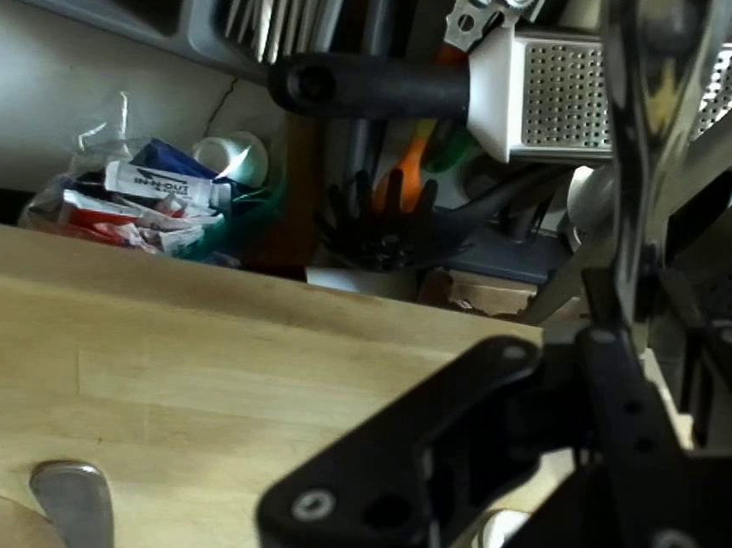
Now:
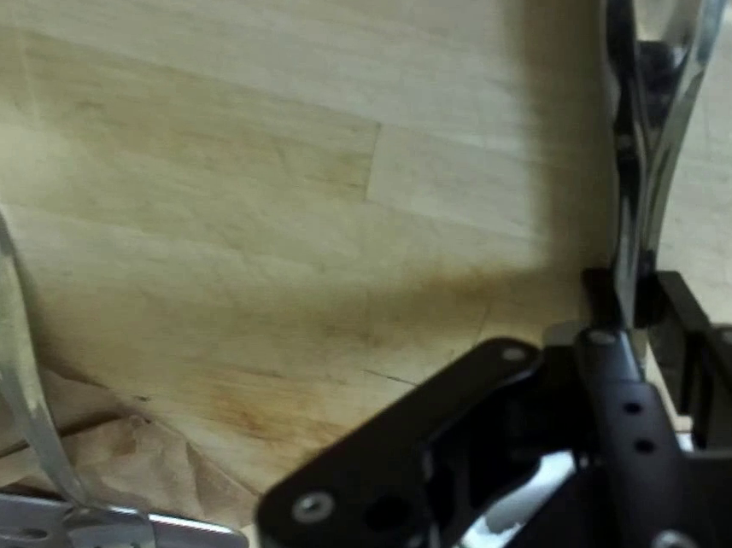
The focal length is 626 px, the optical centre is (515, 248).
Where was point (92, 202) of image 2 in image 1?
[168, 477]
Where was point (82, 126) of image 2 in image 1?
[172, 442]
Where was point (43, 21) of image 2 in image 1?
[161, 400]
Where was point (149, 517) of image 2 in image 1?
out of view
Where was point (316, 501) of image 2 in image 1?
on the gripper
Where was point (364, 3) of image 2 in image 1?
[347, 383]
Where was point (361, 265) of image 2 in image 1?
hidden
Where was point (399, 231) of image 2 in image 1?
hidden
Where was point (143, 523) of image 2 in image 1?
out of view
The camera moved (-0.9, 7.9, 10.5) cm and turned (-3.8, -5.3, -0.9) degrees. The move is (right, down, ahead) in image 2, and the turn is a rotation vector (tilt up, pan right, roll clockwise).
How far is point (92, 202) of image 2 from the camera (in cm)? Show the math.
In image 1: (168, 477)
Lens distortion: small
Without the rotation = (168, 477) rotated by (3.8, 5.3, 0.9) degrees = (243, 417)
Shift in y = 417 − 202 = 215 px
Pixels from centre = 417 − 248 = 169 px
Depth = (focal length × move down − pixels from centre × move ahead) ÷ shift = (626 × 7.9 − 169 × 10.5) ÷ 215 = (4945.4 − 1774.5) ÷ 215 = 3170.9 ÷ 215 = 14.7 cm
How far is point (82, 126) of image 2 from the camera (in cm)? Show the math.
In image 1: (172, 442)
Lens distortion: small
Without the rotation = (172, 442) rotated by (3.8, 5.3, 0.9) degrees = (246, 385)
Shift in y = 385 − 126 = 259 px
Pixels from centre = 385 − 248 = 137 px
Depth = (focal length × move down − pixels from centre × move ahead) ÷ shift = (626 × 7.9 − 137 × 10.5) ÷ 259 = (4945.4 − 1438.5) ÷ 259 = 3506.9 ÷ 259 = 13.5 cm
